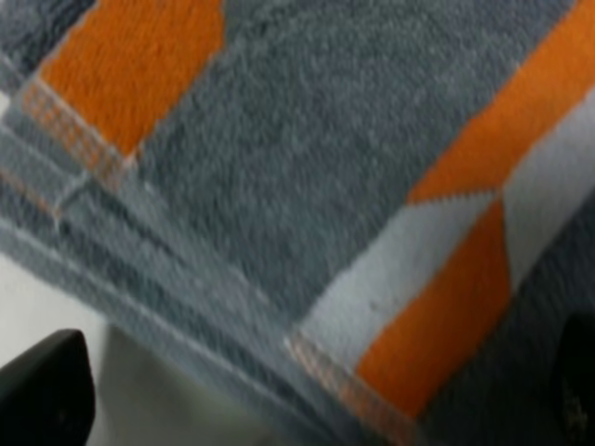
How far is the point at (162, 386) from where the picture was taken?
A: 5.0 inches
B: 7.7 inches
A
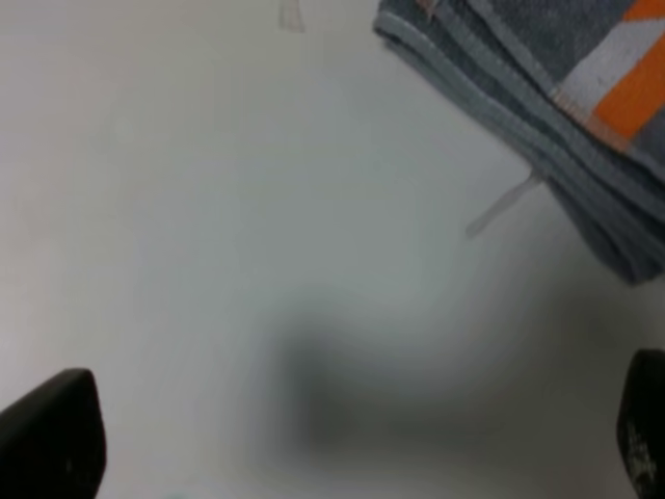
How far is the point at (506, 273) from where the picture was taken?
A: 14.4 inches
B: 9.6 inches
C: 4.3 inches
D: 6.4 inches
B
